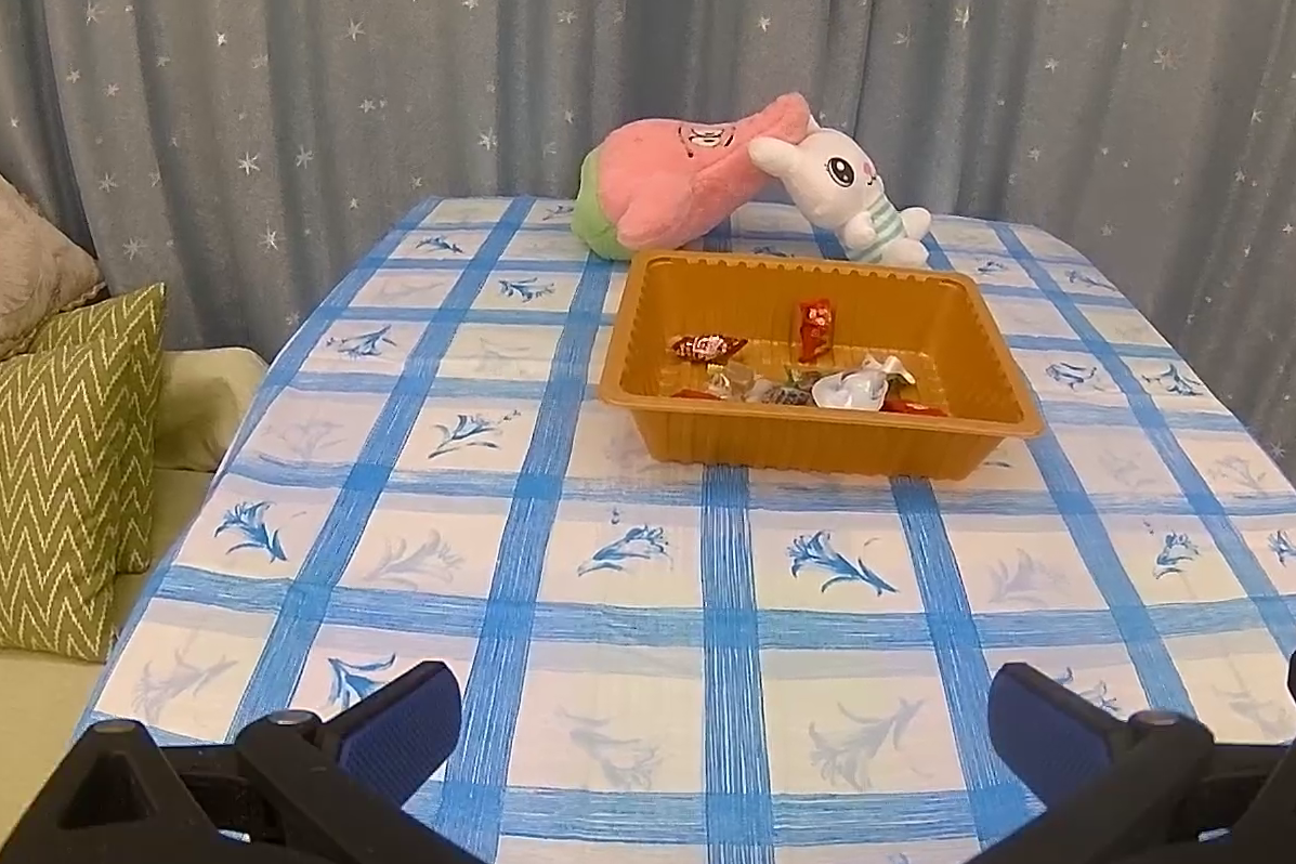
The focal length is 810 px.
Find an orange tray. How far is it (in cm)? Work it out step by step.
Position in the image: (811, 436)
Endpoints: (608, 350), (1027, 380)
Size in the image = sqrt((1027 - 608)^2 + (380 - 350)^2) = 420 px
True size: about 27.6 cm
Distance from the camera = focal length * true size / size in the image = 810 * 27.6 / 420 = 53.2 cm
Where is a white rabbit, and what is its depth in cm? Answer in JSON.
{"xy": [849, 194], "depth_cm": 69.5}
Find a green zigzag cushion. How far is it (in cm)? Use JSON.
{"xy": [31, 481], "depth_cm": 66.9}
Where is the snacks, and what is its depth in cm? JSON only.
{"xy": [814, 326], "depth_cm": 61.0}
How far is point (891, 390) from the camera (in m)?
0.597
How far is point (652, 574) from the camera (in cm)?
44.2
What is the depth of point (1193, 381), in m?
0.658
